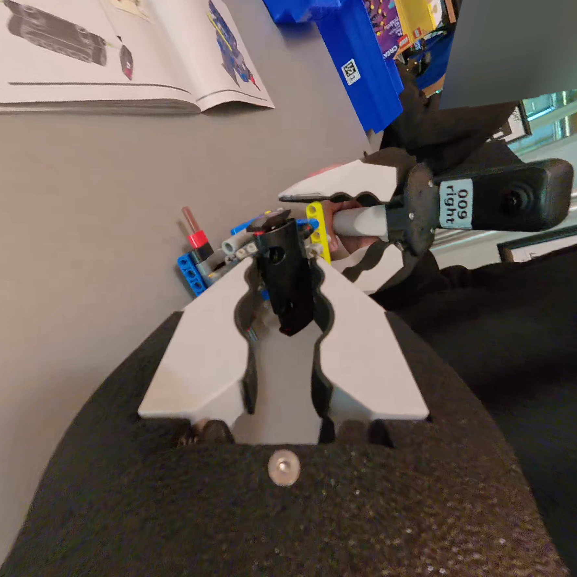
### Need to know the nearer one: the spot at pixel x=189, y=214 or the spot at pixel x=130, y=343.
spot at pixel x=130, y=343

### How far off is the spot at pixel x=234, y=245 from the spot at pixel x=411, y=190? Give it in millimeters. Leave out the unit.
153

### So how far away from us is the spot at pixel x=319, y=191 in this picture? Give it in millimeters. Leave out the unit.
153

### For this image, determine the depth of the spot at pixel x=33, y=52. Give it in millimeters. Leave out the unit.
124

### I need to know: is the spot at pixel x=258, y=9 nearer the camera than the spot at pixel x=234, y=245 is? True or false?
False

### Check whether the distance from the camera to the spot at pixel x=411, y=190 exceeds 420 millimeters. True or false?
False

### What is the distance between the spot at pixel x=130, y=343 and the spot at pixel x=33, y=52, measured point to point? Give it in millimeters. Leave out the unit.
148

